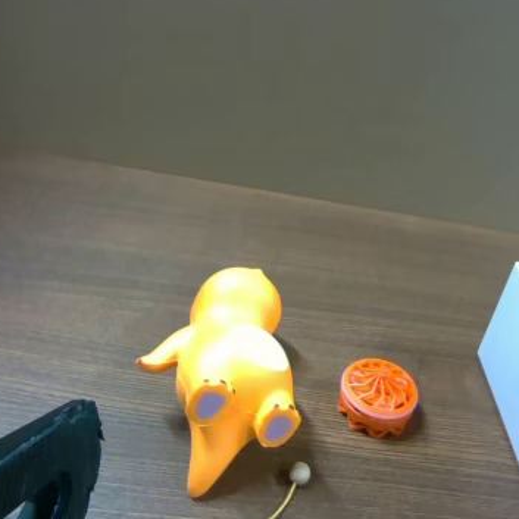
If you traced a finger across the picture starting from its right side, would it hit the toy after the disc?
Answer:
yes
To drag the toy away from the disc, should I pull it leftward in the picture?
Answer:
yes
